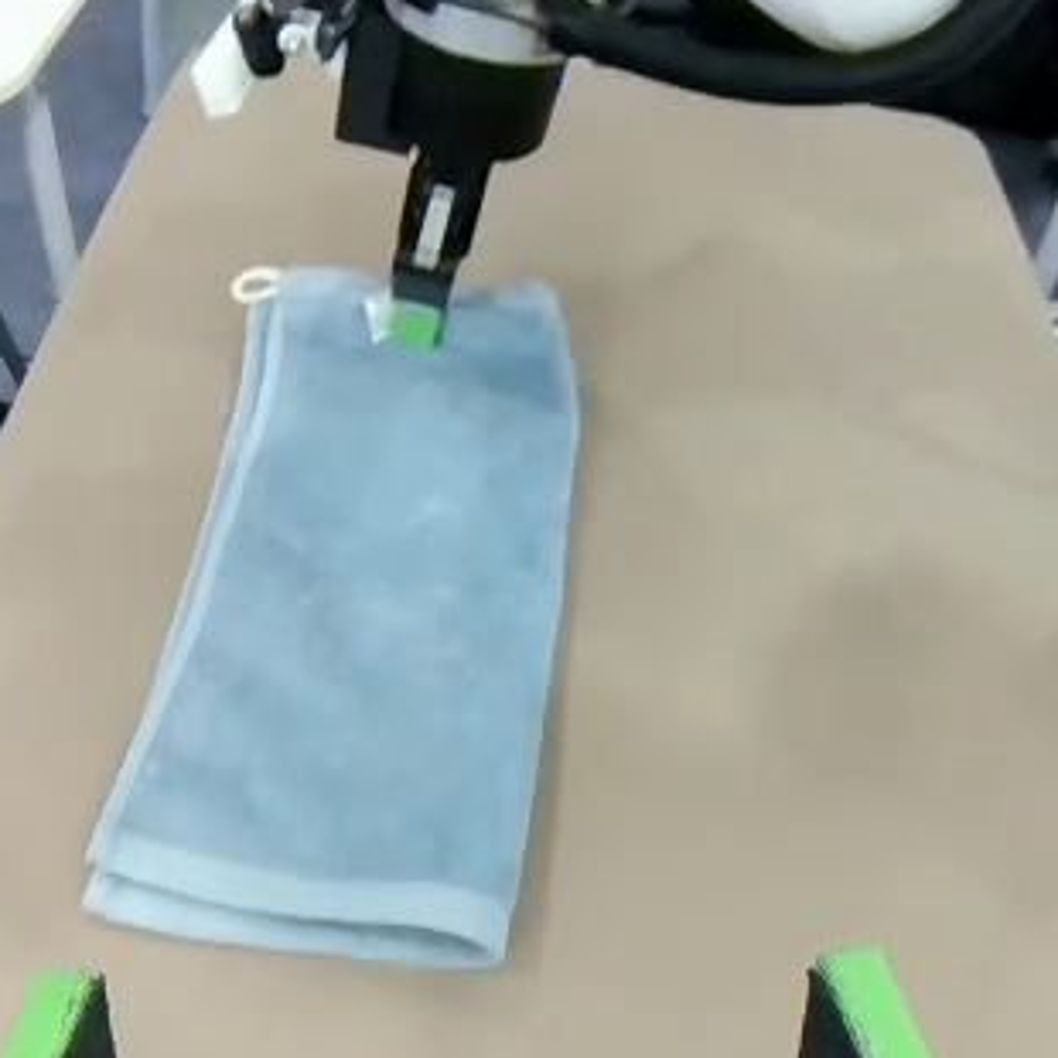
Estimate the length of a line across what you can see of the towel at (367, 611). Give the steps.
Actual size ≈ 16.7 cm
Opposite edges: (188, 584), (555, 640)
Apparent size = √((555 - 188)² + (640 - 584)²) = 371 px
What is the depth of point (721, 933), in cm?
47.1
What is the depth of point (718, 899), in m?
0.48
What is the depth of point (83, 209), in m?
2.14
